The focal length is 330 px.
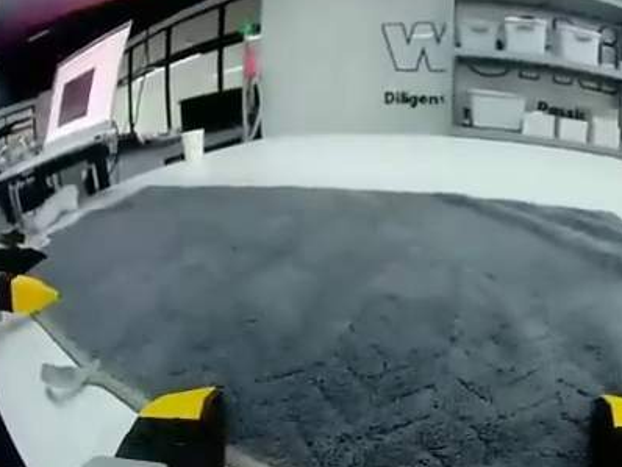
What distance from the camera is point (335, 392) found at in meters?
0.118

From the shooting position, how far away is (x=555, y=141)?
175.0 cm

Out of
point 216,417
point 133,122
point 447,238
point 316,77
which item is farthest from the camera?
point 133,122

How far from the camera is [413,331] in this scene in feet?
0.476

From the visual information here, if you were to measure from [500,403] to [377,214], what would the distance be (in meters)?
0.224

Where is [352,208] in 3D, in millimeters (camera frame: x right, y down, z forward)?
(41, -25, 329)

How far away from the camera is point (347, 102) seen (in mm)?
2766

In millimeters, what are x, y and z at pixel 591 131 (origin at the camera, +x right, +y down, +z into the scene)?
(1987, -807, 1691)

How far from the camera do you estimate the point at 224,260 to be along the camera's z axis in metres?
0.245

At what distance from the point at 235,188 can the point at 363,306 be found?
0.341m

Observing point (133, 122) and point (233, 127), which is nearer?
point (233, 127)

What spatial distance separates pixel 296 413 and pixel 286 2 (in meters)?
3.363

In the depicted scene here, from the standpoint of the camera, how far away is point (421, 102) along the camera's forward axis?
2.502 metres

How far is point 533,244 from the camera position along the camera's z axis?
212mm

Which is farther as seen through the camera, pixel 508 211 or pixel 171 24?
pixel 171 24

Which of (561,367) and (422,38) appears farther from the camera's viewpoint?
(422,38)

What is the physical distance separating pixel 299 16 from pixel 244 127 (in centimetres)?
115.6

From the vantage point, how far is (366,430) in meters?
0.099

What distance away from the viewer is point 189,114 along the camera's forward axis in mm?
3805

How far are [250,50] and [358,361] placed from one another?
3029mm

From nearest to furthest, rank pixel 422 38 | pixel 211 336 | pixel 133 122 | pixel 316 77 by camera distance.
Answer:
1. pixel 211 336
2. pixel 422 38
3. pixel 316 77
4. pixel 133 122

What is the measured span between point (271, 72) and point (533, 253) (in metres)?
3.186

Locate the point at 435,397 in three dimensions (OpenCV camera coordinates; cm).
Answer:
(4.4, 6.2, 10.7)
